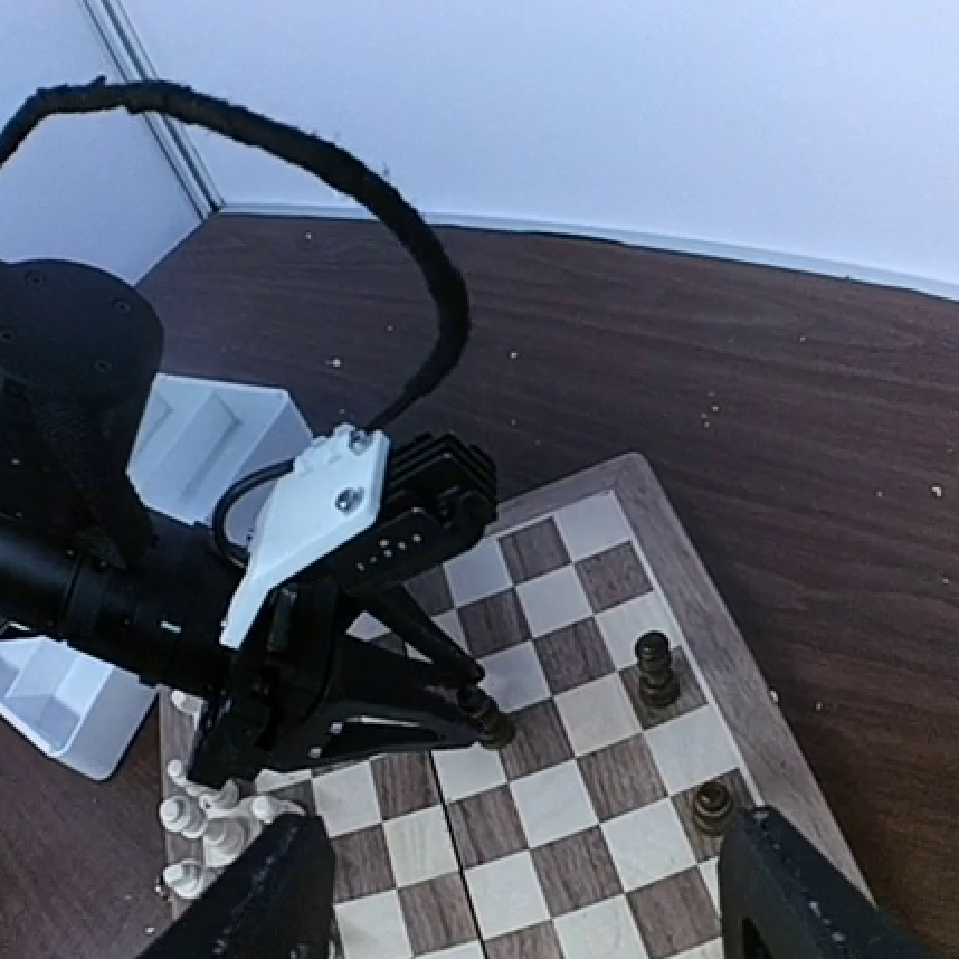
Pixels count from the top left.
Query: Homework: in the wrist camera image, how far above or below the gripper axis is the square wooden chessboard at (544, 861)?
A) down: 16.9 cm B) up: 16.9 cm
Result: A
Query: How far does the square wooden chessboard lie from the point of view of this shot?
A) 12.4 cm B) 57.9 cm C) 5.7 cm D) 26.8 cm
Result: D
